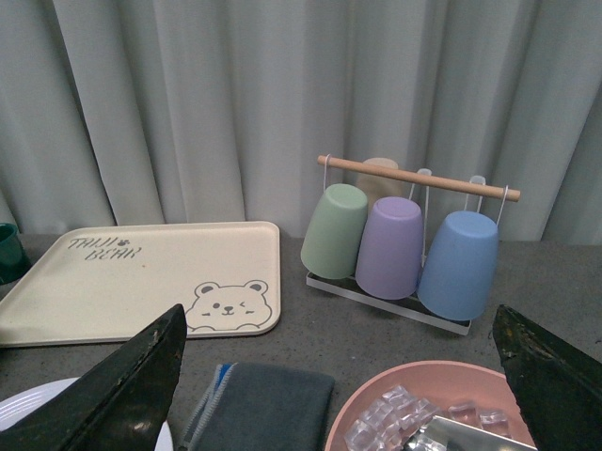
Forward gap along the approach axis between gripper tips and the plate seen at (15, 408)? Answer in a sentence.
The gripper's remaining advance to be level with the plate seen at (15, 408) is 150mm.
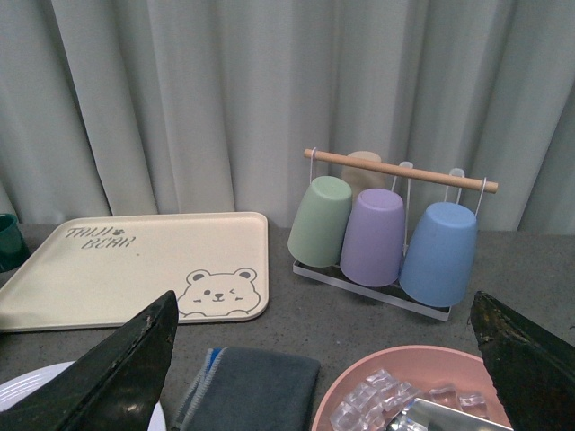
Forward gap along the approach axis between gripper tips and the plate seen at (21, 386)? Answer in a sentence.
The gripper's remaining advance to be level with the plate seen at (21, 386) is 154mm.
